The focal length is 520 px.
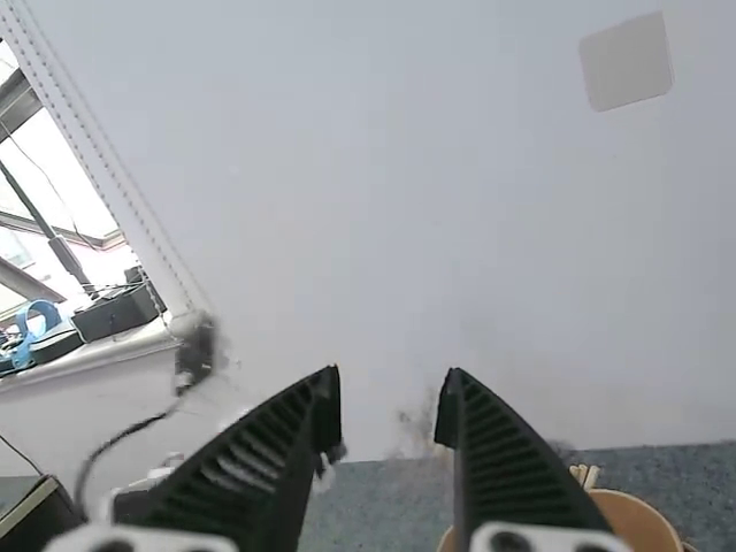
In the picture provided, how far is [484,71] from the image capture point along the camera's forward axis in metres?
0.42

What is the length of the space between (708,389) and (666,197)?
0.19 metres

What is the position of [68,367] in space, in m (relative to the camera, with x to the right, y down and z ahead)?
(-0.484, 0.141, 0.810)

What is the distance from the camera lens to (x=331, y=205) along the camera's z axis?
52.8 cm

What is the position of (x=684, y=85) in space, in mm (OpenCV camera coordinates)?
(220, -138, 374)

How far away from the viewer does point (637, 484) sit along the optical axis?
49.5 cm

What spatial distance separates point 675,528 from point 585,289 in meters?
0.21

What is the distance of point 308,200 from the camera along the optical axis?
1.757ft

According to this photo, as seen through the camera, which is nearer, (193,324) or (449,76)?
(449,76)

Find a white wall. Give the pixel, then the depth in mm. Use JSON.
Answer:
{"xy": [460, 173], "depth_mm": 463}

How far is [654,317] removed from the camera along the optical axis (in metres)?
0.46

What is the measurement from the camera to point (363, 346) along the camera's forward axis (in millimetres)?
601

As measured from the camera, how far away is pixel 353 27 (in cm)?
44.0

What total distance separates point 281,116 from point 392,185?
128 millimetres

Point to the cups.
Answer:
(627, 523)

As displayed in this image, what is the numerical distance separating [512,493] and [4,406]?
1216 mm

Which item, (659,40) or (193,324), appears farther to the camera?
(193,324)

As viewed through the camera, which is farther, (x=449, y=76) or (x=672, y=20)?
(x=449, y=76)

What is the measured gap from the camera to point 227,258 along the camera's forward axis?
61.5 cm
